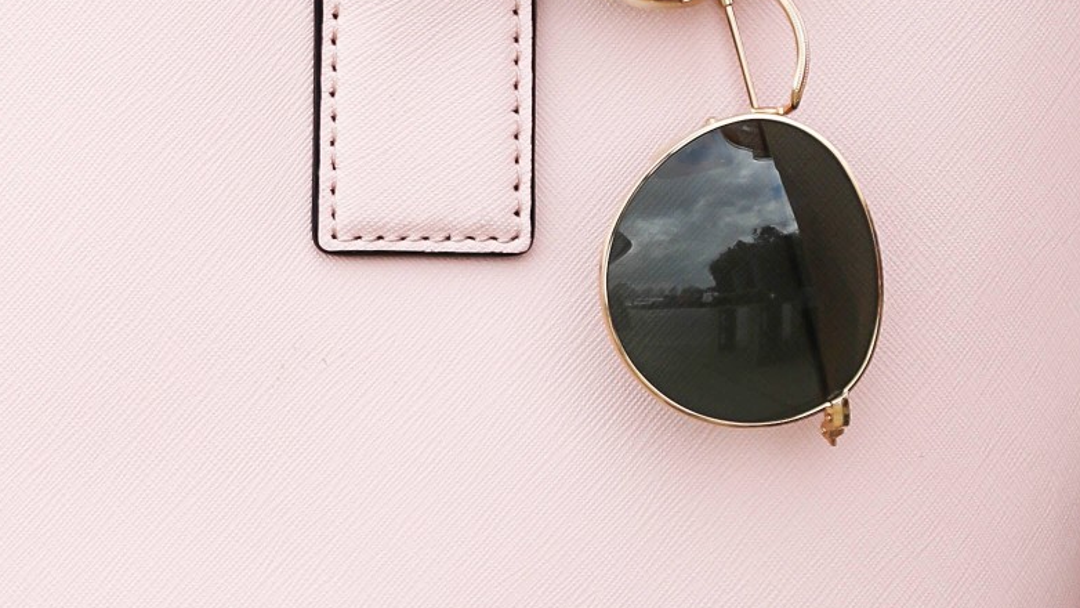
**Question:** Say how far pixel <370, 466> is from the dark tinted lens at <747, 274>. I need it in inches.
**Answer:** Approximately 2.7 inches.

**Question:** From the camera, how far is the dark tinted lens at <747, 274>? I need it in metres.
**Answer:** I'd say 0.927 metres.

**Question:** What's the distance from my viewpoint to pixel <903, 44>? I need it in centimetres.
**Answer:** About 94.0 centimetres.

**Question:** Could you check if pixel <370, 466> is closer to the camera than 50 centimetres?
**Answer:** no

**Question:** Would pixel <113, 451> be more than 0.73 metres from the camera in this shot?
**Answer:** yes

